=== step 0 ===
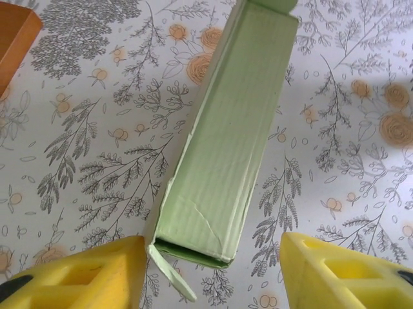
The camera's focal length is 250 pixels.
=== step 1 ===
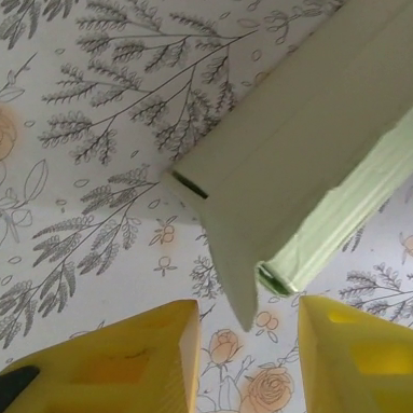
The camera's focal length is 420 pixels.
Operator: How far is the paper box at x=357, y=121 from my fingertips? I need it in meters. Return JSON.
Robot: {"result_m": 0.068}
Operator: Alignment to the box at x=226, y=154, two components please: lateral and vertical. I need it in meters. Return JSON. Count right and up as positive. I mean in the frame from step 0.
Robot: {"right_m": 0.007, "up_m": 0.018}
